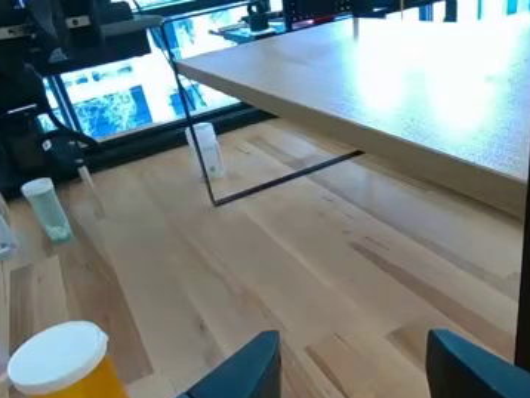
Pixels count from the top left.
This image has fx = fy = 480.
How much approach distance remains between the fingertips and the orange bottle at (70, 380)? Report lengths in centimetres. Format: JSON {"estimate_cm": 9.3}
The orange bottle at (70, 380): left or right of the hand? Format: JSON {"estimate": "left"}
